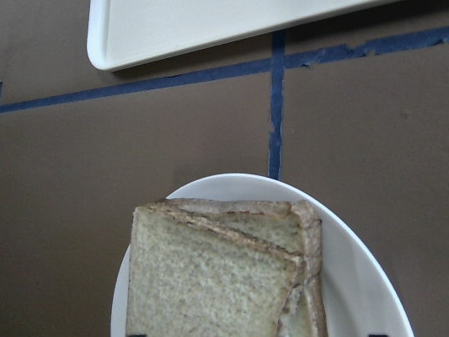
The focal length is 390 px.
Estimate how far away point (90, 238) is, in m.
0.35
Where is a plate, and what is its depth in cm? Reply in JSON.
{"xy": [363, 305], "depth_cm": 19.0}
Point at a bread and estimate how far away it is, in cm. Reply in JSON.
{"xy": [221, 269], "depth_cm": 19.4}
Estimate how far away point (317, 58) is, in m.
0.25
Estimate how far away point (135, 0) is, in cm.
36.8
